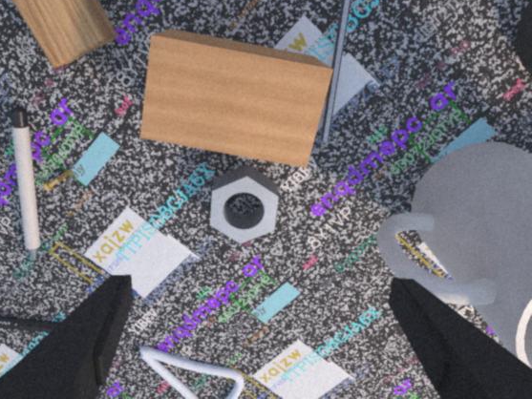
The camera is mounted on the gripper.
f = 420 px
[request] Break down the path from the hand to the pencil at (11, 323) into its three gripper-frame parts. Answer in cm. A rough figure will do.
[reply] 16 cm to the left, 13 cm down and 14 cm forward, relative to the hand.
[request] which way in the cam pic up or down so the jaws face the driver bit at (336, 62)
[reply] Up, in the camera frame.
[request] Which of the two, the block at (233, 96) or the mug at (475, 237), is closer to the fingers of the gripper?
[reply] That's the block.
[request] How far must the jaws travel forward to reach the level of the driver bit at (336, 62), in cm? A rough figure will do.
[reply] 13 cm.
